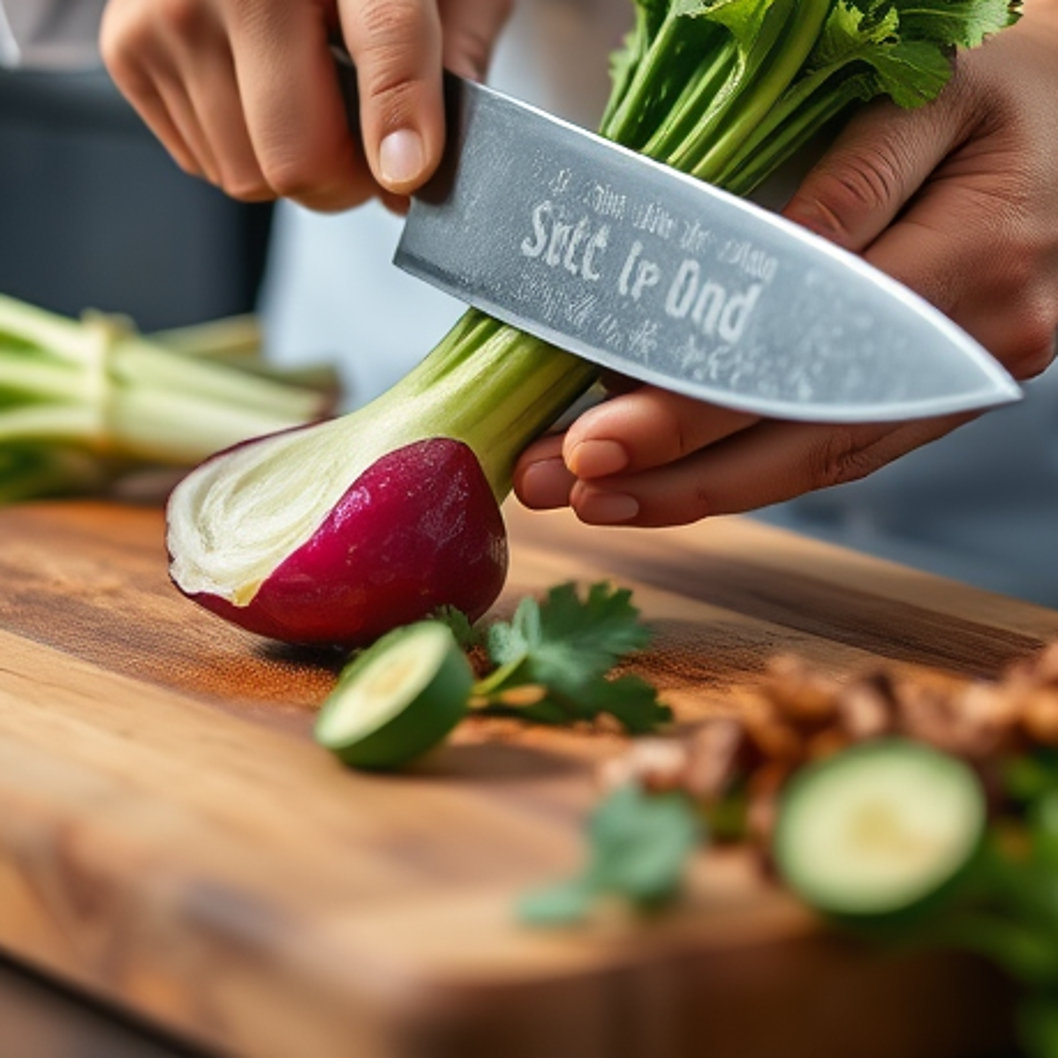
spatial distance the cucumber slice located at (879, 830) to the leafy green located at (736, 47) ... 252 millimeters
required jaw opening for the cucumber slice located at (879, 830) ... 42 millimeters
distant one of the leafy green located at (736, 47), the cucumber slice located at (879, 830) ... the leafy green
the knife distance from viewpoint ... 913 millimeters
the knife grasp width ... 47 millimeters
